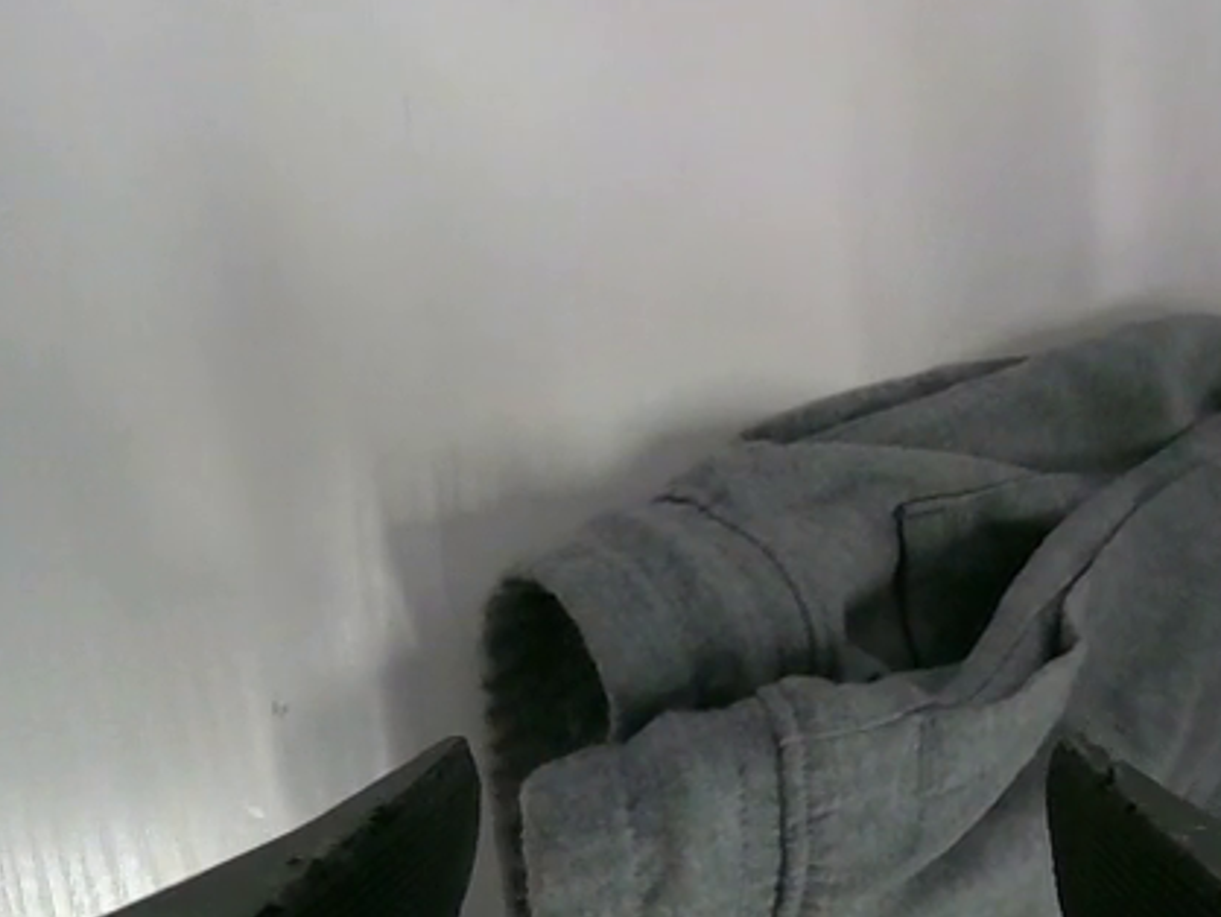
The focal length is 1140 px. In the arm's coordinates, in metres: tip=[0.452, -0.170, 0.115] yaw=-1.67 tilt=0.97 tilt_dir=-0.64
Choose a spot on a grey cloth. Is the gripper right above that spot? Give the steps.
Grey cloth: at (1181, 544)
Spot straight below the gripper: (459, 676)
Gap right in the picture ~ 0.214 m
Gap up in the picture ~ 0.022 m
Picture right, in the arm's axes = (cos(yaw), sin(yaw)) = (cos(-1.67), sin(-1.67)) = (-0.099, -0.995)
Picture up, in the arm's axes = (-sin(yaw), cos(yaw)) = (0.995, -0.099)
Move = gap right * picture right + gap up * picture up = 0.214 * (-0.099, -0.995) + 0.022 * (0.995, -0.099) = (0.001, -0.215) m
New position = tip + move = (0.452, -0.170) + (0.001, -0.215) = (0.453, -0.385) m
Distance to move = sqrt(0.001**2 + (-0.215)**2) = 0.215 m
Lined up (within 0.02 m)? 0.215 >= 0.02, so no
